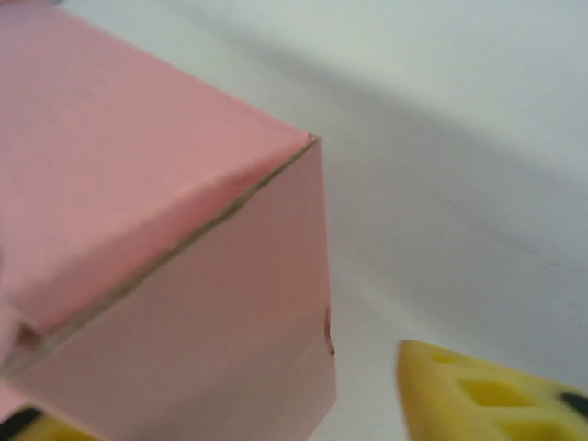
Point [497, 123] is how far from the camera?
approximately 10.8 inches
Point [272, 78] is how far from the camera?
approximately 13.4 inches
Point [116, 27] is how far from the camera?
approximately 16.7 inches
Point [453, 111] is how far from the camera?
approximately 11.3 inches
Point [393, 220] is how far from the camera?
approximately 10.3 inches
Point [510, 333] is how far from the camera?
approximately 8.6 inches
